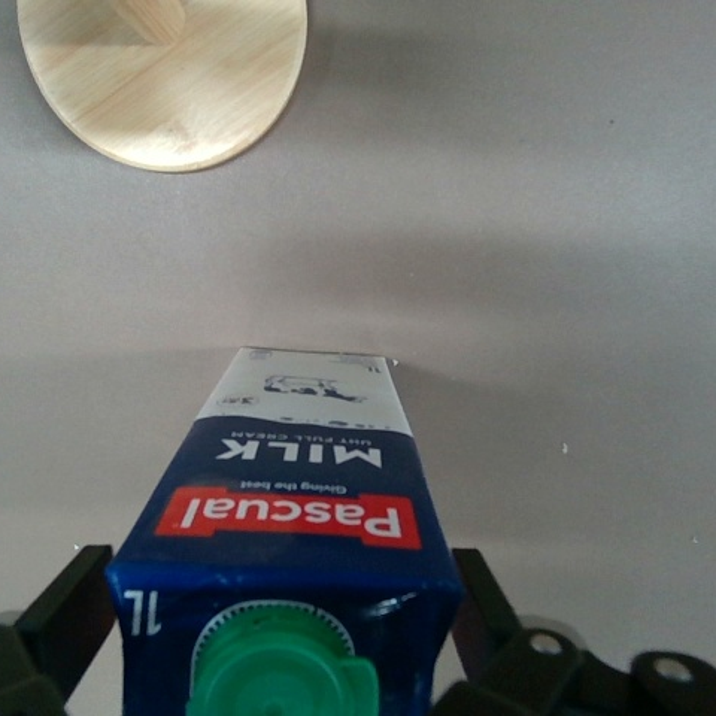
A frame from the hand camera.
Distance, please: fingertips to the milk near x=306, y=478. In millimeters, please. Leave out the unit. 36
